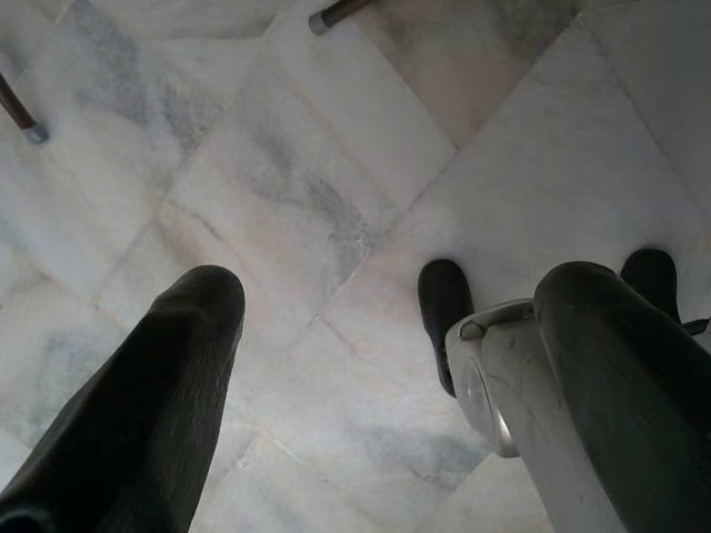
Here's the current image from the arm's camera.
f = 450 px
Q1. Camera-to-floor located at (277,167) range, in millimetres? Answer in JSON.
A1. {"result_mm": 598}

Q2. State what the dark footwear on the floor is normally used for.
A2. Covering and protecting feet

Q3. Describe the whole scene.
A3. The view looks down at a pale marble-like floor with grey and tan veining and diagonal seams. Two dark gripper fingers reach in from the bottom, with dark footwear and a pale grey device-like part near the right one. The tips of two brown legs with grey caps, perhaps from furniture, show near the top and left edges.

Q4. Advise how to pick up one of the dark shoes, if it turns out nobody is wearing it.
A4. Grip it gently by the heel or opening

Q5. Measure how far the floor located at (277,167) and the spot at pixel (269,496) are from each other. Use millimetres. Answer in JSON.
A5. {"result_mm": 465}

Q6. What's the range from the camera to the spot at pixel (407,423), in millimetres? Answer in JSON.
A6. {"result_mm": 620}

